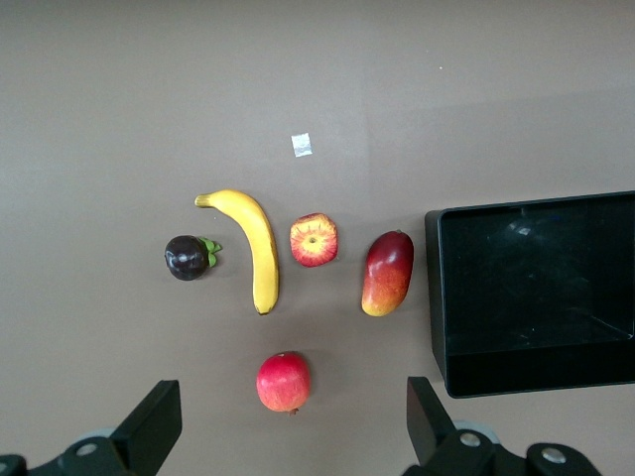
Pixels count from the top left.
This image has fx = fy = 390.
(1) If the gripper were moved 49 cm forward, would its fingertips stop short of the apple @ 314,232? Reply YES or NO.
Solution: NO
(2) Is the gripper located left or right of the long curved yellow banana in the camera view?
Solution: right
(3) the move from the long curved yellow banana @ 234,203 to the apple @ 314,232 in camera left/right, up/down, forward/back?
Solution: right by 10.8 cm, down by 4.0 cm, back by 2.6 cm
